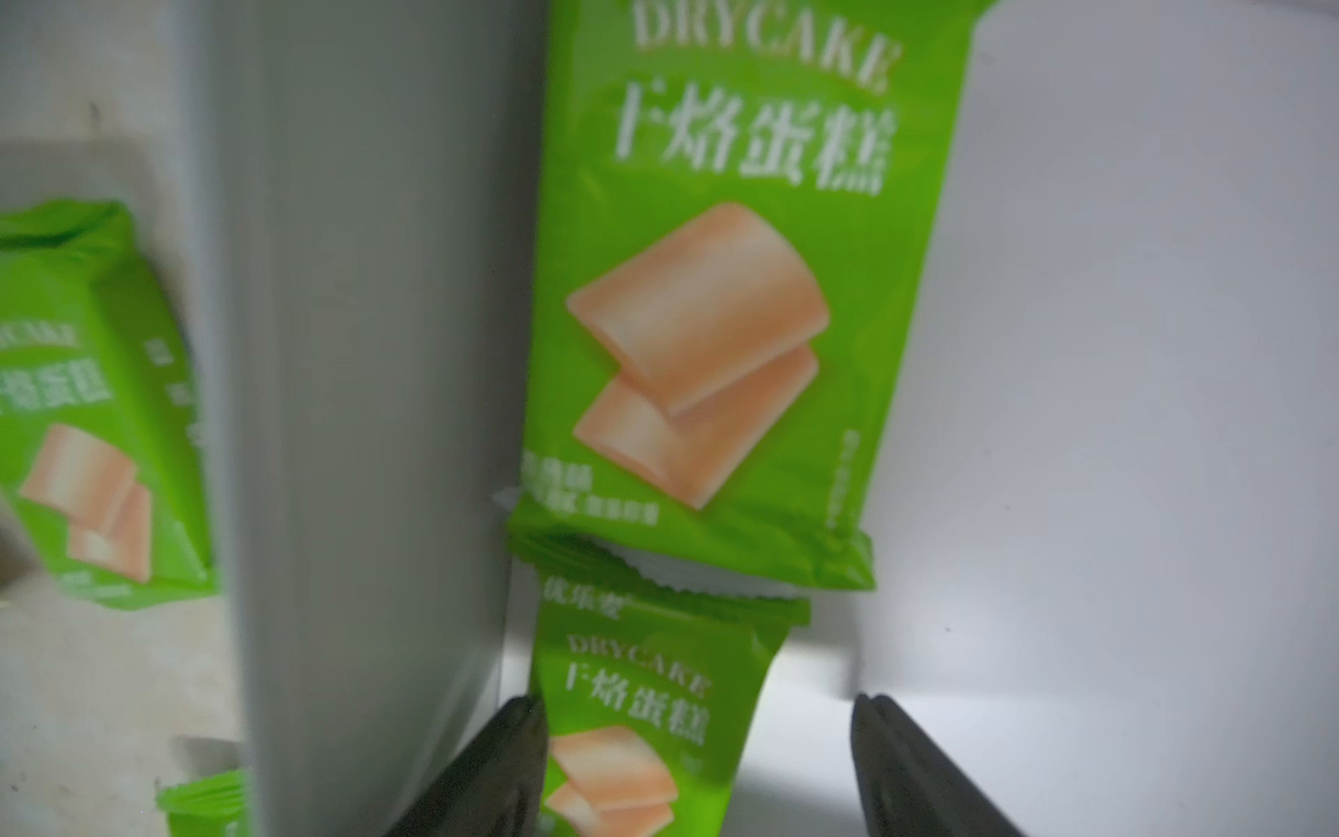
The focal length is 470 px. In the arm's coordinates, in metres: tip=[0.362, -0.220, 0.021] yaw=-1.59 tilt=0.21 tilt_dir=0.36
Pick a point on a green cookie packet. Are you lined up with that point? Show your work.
Green cookie packet: at (636, 695)
Spot straight below the gripper: (680, 699)
Gap right in the picture: about -0.006 m
Gap up in the picture: about 0.010 m
Picture right, in the arm's axes = (cos(yaw), sin(yaw)) = (cos(-1.59), sin(-1.59)) = (-0.019, -1.000)
Picture up, in the arm's axes = (-sin(yaw), cos(yaw)) = (1.000, -0.019)
Move = gap right * picture right + gap up * picture up = -0.006 * (-0.019, -1.000) + 0.010 * (1.000, -0.019) = (0.010, 0.006) m
Goal = tip + move = (0.362, -0.220) + (0.010, 0.006) = (0.372, -0.214) m
Distance to move = sqrt(0.010^2 + 0.006^2) = 0.012 m
Lined up (within 0.02 m)? 0.012 < 0.02, so yes
